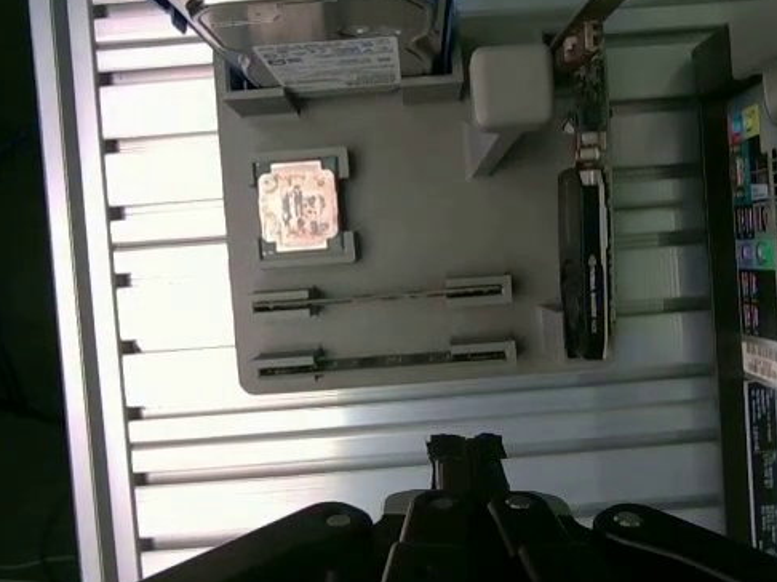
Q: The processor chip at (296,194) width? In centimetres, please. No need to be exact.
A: Measured across, the processor chip at (296,194) comes to 4 cm.
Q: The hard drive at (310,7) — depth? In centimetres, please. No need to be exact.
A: In camera coordinates, the hard drive at (310,7) has a depth of 23 cm.
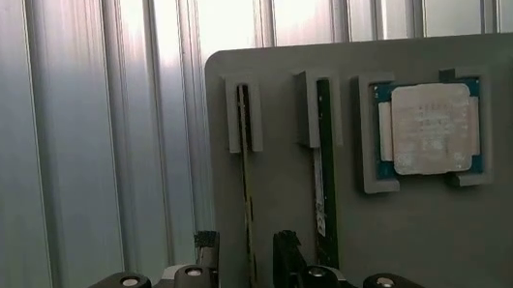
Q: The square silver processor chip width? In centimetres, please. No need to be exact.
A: Measured across, the square silver processor chip comes to 4 cm.
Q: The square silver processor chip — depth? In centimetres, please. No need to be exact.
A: In camera coordinates, the square silver processor chip has a depth of 18 cm.
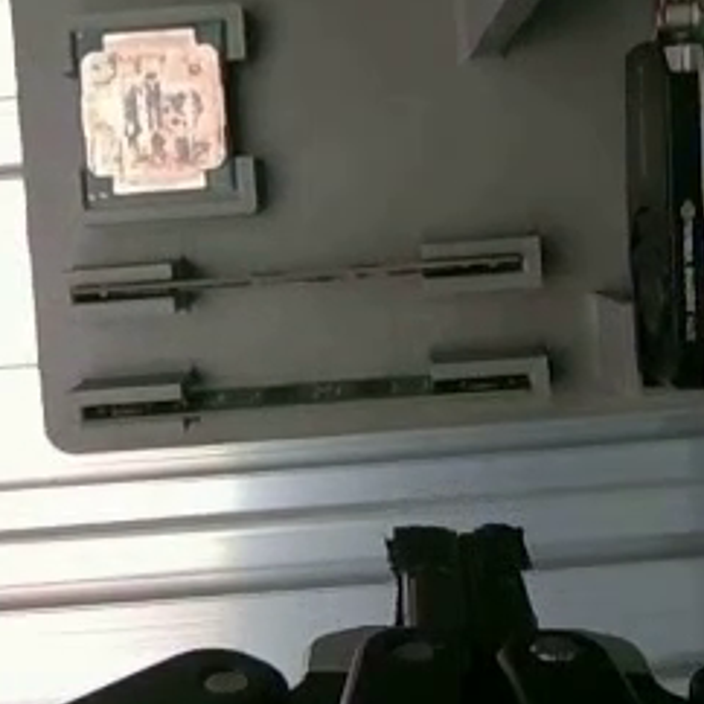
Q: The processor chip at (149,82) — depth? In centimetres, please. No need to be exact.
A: In camera coordinates, the processor chip at (149,82) has a depth of 35 cm.
